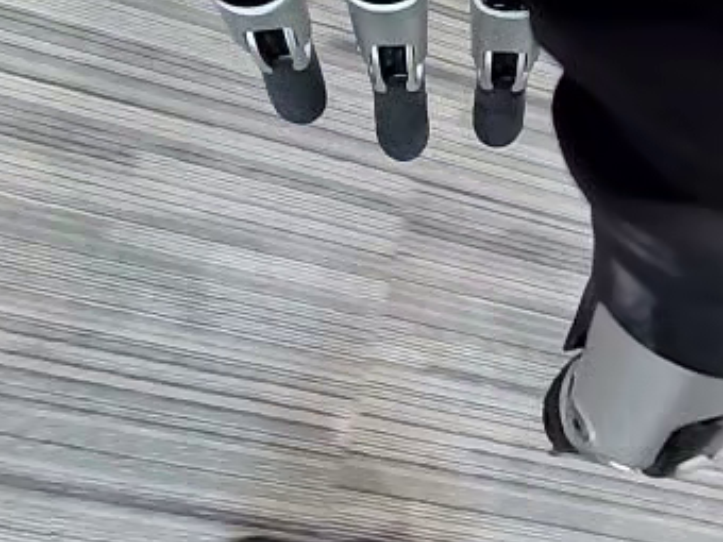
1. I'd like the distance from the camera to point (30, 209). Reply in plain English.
I'd estimate 56.8cm.
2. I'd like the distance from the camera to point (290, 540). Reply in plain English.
I'd estimate 55.5cm.
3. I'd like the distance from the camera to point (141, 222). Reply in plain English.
I'd estimate 56.9cm.
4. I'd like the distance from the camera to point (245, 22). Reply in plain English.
I'd estimate 15.2cm.
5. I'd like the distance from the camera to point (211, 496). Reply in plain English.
I'd estimate 55.6cm.
